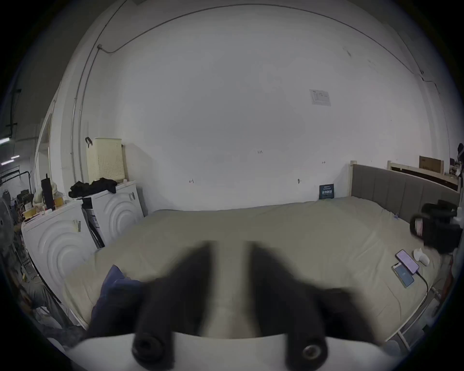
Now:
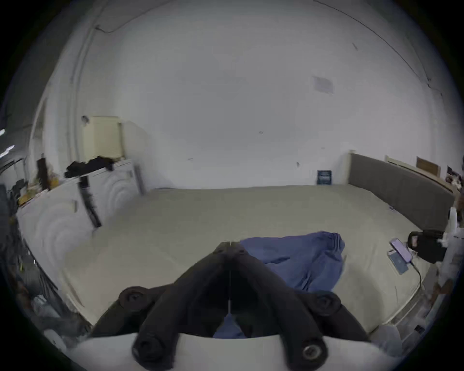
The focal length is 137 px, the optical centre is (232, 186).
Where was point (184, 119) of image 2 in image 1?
[182, 142]
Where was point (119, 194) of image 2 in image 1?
[122, 215]
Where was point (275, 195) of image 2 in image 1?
[275, 214]
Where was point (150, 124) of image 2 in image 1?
[151, 147]
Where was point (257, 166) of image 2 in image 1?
[256, 185]
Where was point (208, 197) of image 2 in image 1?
[208, 219]
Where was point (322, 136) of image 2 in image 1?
[321, 149]
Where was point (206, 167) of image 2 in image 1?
[206, 188]
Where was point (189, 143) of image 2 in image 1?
[188, 166]
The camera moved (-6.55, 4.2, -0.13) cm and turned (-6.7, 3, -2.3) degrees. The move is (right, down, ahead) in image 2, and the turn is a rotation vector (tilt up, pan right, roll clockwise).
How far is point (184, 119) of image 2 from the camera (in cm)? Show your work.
Same point in image 1: (182, 142)
Lens distortion: too large to triangulate
Depth ~ 112.1 cm
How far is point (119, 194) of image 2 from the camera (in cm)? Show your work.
Same point in image 1: (122, 215)
Lens distortion: too large to triangulate
Depth ~ 87.4 cm
